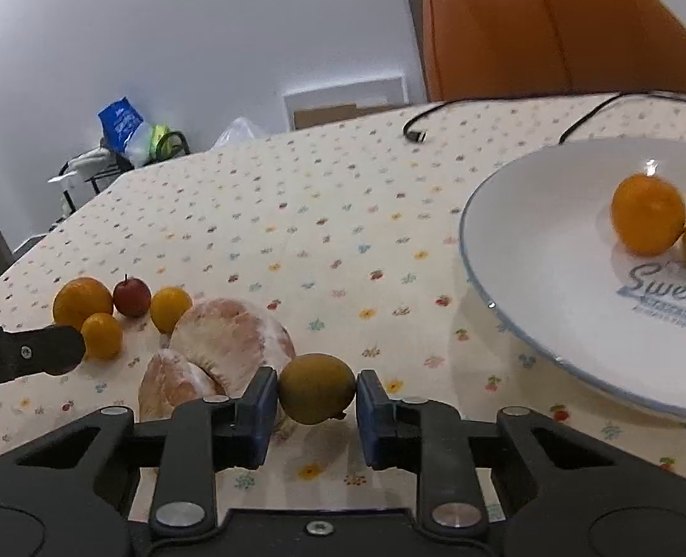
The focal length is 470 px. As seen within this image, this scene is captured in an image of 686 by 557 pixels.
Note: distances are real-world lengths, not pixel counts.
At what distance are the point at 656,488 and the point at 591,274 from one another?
16.6 centimetres

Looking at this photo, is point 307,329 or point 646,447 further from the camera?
point 307,329

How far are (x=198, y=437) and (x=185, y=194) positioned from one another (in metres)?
0.383

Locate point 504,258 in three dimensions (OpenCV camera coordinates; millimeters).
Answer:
(71, -9, 198)

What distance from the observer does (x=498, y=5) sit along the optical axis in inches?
20.64

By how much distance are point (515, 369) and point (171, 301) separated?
17.5cm

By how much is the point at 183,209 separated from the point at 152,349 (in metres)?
0.188

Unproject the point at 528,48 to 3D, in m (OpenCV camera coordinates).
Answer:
(0.253, -0.307, 0.545)

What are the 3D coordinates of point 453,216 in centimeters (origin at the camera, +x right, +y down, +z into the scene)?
(6.8, -3.7, 28.1)

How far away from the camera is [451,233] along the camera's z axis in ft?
0.867

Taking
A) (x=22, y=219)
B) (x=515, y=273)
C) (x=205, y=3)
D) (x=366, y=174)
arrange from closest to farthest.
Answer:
(x=515, y=273) → (x=366, y=174) → (x=205, y=3) → (x=22, y=219)

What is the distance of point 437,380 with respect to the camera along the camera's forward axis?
0.180 metres

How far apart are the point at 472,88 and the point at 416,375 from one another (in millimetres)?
424

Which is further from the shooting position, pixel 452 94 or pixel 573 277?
pixel 452 94

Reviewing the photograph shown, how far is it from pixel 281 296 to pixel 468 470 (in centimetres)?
19.2

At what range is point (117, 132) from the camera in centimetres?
165.4

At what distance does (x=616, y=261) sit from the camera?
0.673ft

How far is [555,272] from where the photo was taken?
208 mm

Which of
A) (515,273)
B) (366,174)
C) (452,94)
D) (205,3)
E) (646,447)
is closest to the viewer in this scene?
(646,447)

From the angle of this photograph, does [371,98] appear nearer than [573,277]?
No

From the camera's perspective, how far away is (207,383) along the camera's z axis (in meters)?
0.188

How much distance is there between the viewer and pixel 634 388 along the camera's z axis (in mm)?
146

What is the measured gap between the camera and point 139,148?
67.16 inches
